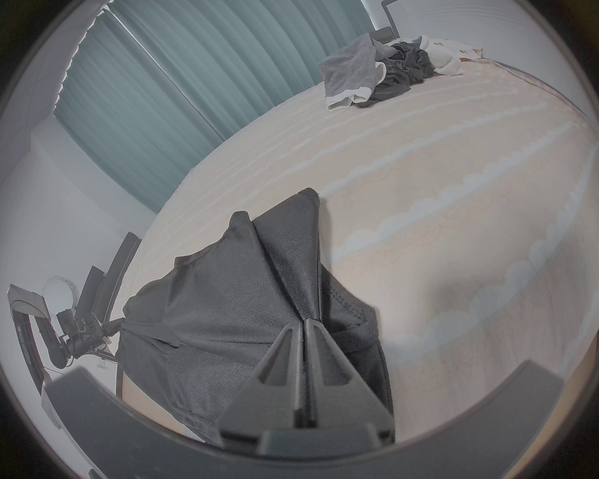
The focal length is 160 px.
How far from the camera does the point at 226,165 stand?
1.571 ft

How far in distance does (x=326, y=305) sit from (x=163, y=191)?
2527 millimetres

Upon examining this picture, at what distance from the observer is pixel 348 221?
0.433ft

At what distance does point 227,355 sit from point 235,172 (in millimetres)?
382

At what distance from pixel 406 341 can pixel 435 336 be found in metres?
0.017

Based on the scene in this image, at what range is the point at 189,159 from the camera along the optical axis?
1.460 m

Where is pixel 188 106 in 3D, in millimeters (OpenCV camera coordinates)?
(-1004, -1210, 1020)

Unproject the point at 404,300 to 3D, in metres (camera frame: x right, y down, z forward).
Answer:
(0.061, 0.035, 0.081)

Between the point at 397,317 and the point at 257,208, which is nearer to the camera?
the point at 397,317

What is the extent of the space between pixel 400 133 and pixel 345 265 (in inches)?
7.19

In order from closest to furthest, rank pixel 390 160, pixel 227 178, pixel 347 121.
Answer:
1. pixel 390 160
2. pixel 347 121
3. pixel 227 178

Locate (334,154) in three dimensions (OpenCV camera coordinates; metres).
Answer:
(0.047, -0.114, 0.199)

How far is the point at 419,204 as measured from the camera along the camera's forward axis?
0.106 m

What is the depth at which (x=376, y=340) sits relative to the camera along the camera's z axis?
0.074 meters

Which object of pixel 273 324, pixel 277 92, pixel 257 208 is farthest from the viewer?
pixel 277 92

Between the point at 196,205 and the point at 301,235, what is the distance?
16.22 inches

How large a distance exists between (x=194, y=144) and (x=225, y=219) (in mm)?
1728

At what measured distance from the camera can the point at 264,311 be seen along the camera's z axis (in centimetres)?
10.5

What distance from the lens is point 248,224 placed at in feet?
0.535

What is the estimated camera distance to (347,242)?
12.2 cm

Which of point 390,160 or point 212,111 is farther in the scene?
point 212,111

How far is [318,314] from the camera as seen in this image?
92 mm

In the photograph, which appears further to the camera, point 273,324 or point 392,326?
point 273,324
